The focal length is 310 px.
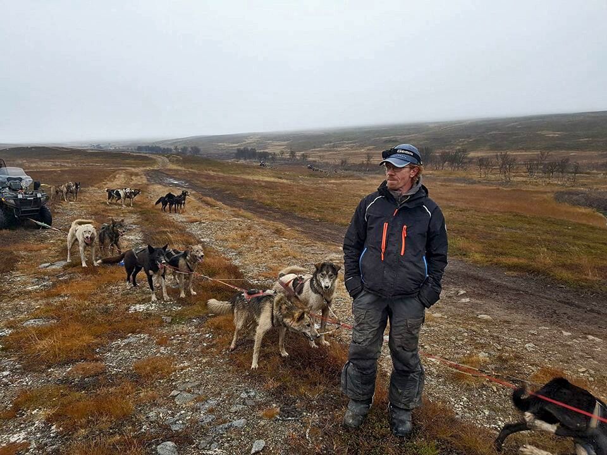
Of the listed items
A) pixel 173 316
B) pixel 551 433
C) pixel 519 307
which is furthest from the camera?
pixel 519 307

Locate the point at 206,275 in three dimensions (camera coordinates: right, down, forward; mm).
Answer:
(-3474, 1709, 11273)

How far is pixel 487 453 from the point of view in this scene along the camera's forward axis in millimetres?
3924

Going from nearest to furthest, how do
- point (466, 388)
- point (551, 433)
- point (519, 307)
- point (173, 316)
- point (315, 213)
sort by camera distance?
point (551, 433)
point (466, 388)
point (173, 316)
point (519, 307)
point (315, 213)

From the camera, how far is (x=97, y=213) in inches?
904

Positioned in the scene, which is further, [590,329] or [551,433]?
[590,329]

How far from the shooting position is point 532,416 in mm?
3773

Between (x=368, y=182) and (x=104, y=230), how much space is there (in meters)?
55.9

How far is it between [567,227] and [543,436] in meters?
26.8

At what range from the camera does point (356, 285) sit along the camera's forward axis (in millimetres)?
3941

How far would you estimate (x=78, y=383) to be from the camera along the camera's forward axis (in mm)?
5516

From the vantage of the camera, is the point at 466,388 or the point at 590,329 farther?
the point at 590,329

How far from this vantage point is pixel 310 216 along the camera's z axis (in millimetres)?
26359

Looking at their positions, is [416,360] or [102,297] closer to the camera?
[416,360]

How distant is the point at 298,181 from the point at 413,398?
5862 centimetres

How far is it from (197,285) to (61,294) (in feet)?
12.4

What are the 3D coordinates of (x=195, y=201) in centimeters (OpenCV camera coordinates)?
(-1045, -247, 3036)

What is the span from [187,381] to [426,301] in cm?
451

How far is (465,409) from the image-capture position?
523 centimetres

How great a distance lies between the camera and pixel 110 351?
6.62 m

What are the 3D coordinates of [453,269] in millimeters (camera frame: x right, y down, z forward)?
(6681, 1879, 14070)

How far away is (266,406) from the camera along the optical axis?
496 cm

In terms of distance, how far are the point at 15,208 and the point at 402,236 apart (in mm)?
19832
